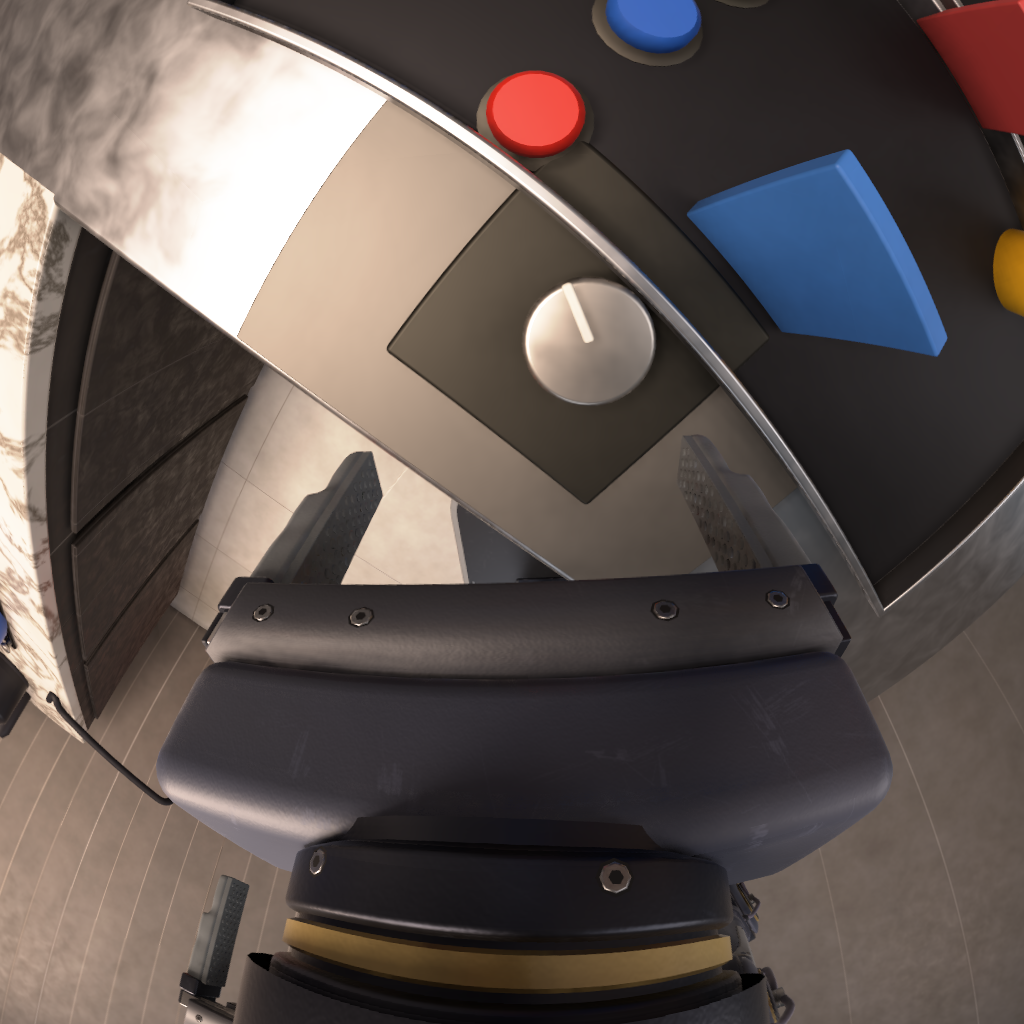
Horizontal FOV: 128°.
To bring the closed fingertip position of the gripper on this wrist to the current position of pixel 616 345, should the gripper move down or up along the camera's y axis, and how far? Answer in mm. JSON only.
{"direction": "up", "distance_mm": 75}

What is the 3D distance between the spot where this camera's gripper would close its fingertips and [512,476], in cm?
16.5

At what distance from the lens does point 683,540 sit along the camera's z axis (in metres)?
0.354

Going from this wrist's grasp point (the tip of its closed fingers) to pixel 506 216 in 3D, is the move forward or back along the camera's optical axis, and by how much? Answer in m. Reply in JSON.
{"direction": "forward", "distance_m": 0.060}

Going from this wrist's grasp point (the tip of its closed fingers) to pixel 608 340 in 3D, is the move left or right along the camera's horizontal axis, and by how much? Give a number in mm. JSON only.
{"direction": "right", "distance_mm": 48}

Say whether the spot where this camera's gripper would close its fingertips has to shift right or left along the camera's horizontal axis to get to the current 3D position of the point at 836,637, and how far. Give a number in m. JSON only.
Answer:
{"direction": "right", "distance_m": 0.047}

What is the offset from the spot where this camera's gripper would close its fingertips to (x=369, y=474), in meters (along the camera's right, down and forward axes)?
(-0.056, 0.004, -0.006)

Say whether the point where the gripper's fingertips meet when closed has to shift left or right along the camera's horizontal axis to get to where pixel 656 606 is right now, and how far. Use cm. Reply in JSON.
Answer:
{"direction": "right", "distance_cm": 1.8}

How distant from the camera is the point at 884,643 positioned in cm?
44.4

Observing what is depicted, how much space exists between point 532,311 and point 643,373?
0.236 feet

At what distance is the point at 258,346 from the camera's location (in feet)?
0.899

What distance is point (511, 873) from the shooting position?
0.107 ft

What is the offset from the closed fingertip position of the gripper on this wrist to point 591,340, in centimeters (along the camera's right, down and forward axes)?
(3.8, -7.5, 7.0)

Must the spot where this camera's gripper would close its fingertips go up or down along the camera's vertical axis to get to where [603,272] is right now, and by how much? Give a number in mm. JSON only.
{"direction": "up", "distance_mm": 123}

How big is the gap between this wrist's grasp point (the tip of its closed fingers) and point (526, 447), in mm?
147

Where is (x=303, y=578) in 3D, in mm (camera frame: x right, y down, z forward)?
(-54, 17, 109)

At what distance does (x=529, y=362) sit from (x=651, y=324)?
0.235 feet

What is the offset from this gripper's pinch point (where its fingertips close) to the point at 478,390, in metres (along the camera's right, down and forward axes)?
(-0.027, -0.061, 0.123)

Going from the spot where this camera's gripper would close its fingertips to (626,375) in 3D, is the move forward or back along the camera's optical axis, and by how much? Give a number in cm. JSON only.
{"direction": "forward", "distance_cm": 8.5}

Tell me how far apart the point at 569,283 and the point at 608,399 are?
2.82 inches
